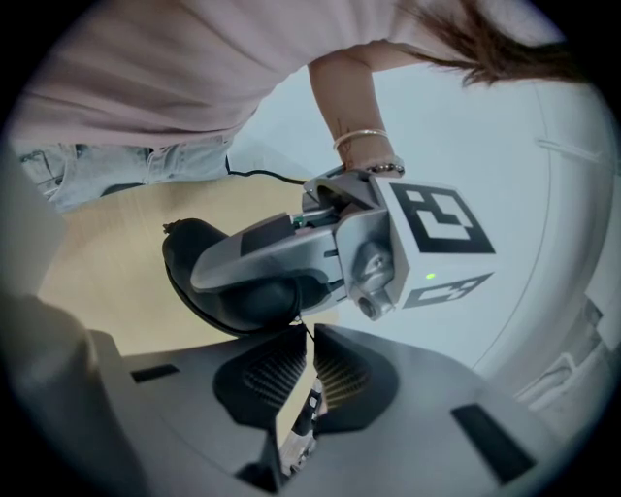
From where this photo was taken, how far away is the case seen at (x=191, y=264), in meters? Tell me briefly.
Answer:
The camera sees the case seen at (x=191, y=264) at a depth of 0.092 meters.
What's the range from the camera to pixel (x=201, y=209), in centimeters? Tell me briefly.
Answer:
The estimated depth of pixel (x=201, y=209) from the camera is 26.0 centimeters.
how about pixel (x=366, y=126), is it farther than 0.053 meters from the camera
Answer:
Yes.
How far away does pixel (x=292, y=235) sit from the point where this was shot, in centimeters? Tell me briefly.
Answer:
Pixel (x=292, y=235) appears at a camera distance of 7.8 centimeters.
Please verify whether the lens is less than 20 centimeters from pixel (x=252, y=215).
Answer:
No.
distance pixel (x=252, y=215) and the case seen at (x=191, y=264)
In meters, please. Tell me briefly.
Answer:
The case seen at (x=191, y=264) lies at a distance from pixel (x=252, y=215) of about 0.315 meters.
